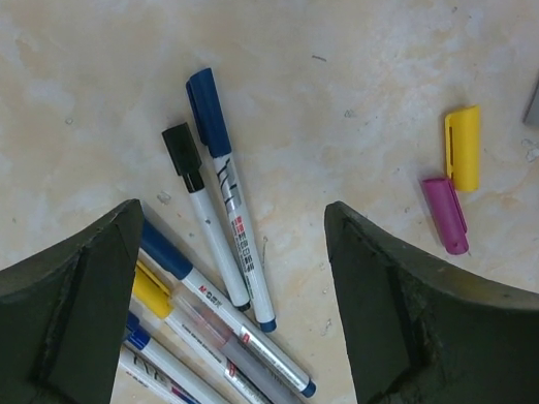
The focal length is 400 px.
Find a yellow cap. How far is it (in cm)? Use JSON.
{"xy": [462, 123], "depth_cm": 19.0}
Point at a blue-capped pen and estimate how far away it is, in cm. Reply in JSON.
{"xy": [200, 87], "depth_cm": 18.9}
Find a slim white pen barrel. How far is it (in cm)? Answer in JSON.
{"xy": [208, 219], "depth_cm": 20.5}
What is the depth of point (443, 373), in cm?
6.7
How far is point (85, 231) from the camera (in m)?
0.113
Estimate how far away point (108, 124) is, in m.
0.205
